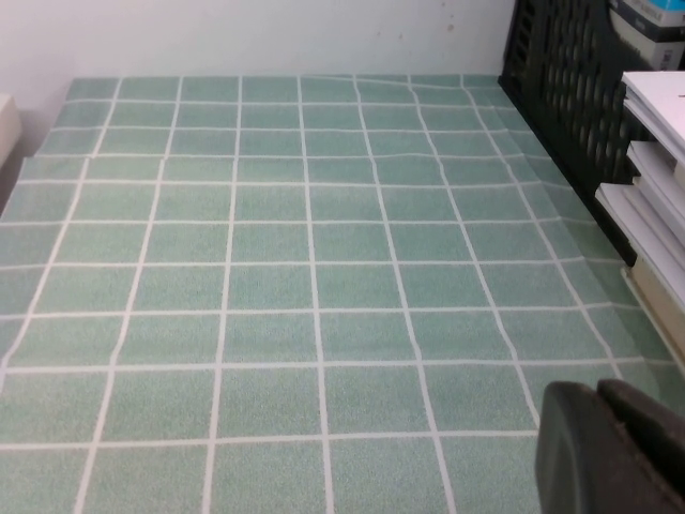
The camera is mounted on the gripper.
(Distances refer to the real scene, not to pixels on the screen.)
Query: Tell me how far it is between pixel 288,338 and pixel 258,253. Reply in plain English.
Result: The distance separating pixel 288,338 and pixel 258,253 is roughly 7.1cm.
Query: what is distance of pixel 288,338 to the camera
Reply in plain English.
Result: The camera sees pixel 288,338 at a depth of 33.0cm.
Query: How much distance separates the camera from pixel 258,253? Reply in plain English.
Result: Judging by eye, pixel 258,253 is 38.1cm from the camera.
Query: checking depth order, pixel 216,300 or pixel 508,435 nearer the camera? Reply in plain English.
Result: Between pixel 216,300 and pixel 508,435, the one more in the foreground is pixel 508,435.
Query: Depth order question: does pixel 502,468 come after pixel 132,134 going away from the camera? Return a boolean.
Result: false
Query: What depth does the camera see pixel 539,235 at? Reply in plain English.
Result: In camera coordinates, pixel 539,235 has a depth of 40.8cm.
Query: Tell me how far it is between pixel 508,435 and pixel 216,300. Reply in plain English.
Result: The actual distance between pixel 508,435 and pixel 216,300 is close to 16.3cm.
